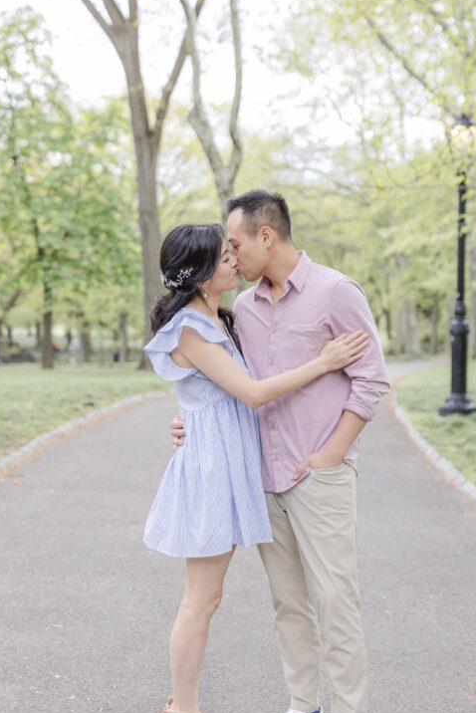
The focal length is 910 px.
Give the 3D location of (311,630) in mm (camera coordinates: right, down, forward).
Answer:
(288, 1079, 3549)

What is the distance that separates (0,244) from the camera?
27.9 metres

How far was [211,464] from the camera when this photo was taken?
10.8 ft

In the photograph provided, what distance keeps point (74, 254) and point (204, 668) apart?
83.7ft

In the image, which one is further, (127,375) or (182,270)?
(127,375)

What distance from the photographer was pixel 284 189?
129 feet

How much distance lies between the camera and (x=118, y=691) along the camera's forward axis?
12.9 feet

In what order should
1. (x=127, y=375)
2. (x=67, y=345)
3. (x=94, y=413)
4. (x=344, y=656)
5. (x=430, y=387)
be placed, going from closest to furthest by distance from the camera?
(x=344, y=656), (x=94, y=413), (x=430, y=387), (x=127, y=375), (x=67, y=345)

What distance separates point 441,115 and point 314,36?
6.70 metres

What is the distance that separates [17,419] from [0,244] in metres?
16.1

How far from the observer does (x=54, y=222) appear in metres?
26.5

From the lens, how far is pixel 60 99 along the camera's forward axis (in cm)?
2860

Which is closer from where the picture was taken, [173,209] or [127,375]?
[127,375]

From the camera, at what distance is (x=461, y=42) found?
11.3 meters

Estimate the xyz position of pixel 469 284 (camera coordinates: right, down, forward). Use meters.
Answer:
(7.57, -2.36, 29.69)

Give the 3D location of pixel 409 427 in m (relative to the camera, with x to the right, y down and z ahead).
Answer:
(2.54, 1.06, 13.41)

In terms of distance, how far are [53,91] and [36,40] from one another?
1.48m

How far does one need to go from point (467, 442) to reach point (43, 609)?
24.7ft

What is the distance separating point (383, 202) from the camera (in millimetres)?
16261

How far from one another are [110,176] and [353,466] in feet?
85.8

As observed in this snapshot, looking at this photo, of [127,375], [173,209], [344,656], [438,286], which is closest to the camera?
[344,656]

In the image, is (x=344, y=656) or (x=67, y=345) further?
(x=67, y=345)

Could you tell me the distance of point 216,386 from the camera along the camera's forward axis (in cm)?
335
